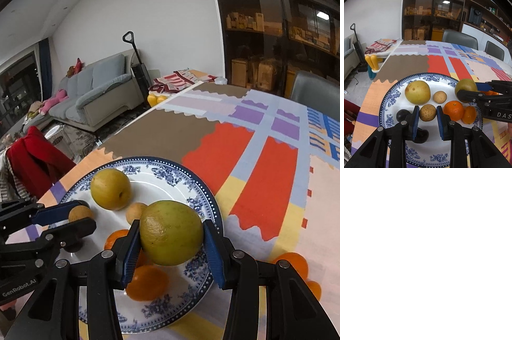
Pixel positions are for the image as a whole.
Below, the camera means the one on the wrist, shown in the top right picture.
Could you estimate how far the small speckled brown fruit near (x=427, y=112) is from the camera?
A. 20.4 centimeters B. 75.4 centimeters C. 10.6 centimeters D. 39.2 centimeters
C. 10.6 centimeters
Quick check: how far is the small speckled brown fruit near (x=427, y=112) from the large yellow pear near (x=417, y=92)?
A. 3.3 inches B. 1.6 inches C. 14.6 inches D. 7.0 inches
B. 1.6 inches
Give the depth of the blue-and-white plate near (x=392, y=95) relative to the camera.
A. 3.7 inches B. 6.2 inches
B. 6.2 inches
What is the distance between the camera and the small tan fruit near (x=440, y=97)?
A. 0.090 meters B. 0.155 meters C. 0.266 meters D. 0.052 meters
B. 0.155 meters
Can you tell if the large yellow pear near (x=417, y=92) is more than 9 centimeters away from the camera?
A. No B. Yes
B. Yes
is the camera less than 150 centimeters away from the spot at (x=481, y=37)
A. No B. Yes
B. Yes
